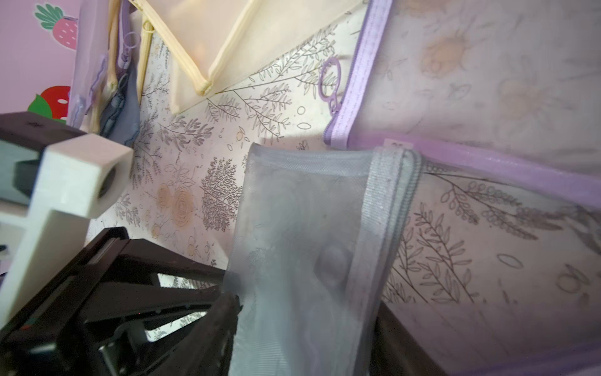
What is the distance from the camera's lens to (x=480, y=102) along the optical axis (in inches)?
3.87

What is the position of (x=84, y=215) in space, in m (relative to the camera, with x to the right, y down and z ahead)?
(-0.105, 0.014, 0.104)

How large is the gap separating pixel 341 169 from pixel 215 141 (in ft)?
0.438

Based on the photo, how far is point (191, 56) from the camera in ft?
0.724

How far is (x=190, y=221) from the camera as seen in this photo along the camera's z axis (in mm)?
211

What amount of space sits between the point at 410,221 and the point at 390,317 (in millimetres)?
49

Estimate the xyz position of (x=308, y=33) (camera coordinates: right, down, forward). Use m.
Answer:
(0.009, -0.103, 0.154)

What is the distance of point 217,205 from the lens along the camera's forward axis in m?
0.191

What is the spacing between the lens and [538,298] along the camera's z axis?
3.31 inches

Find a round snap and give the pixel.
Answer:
(331, 263)

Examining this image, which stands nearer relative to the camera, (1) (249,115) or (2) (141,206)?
(1) (249,115)

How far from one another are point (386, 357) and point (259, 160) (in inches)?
5.14

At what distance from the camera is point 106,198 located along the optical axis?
0.112m

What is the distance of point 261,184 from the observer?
16.0cm

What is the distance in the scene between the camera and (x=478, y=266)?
0.309 ft

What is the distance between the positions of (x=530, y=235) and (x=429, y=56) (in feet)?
0.295

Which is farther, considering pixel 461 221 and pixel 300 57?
pixel 300 57

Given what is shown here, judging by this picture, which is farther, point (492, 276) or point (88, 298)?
point (88, 298)
